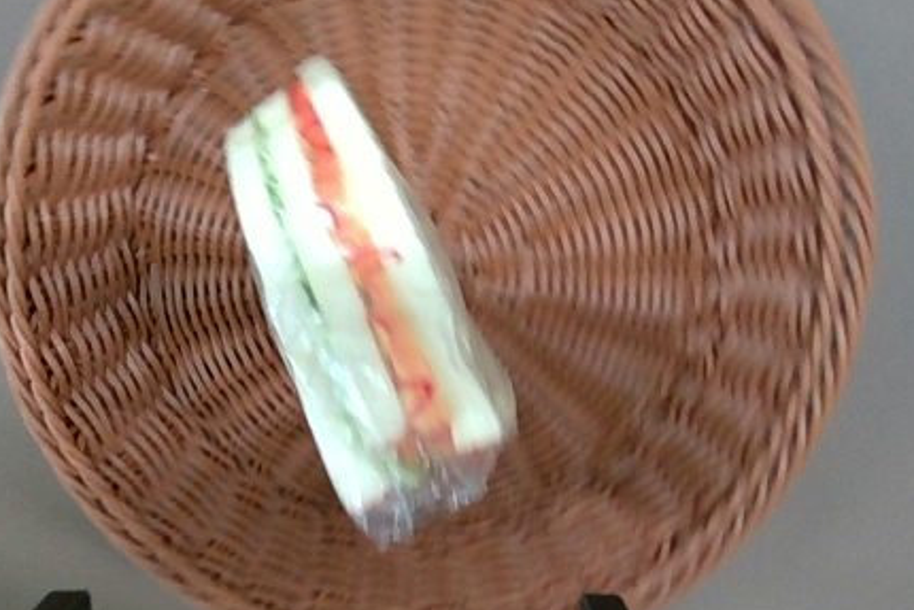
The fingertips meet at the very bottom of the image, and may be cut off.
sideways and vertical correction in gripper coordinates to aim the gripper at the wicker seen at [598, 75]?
It's 3.3 in to the right and 4.9 in up.
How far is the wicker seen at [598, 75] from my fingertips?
Something like 8.4 in.
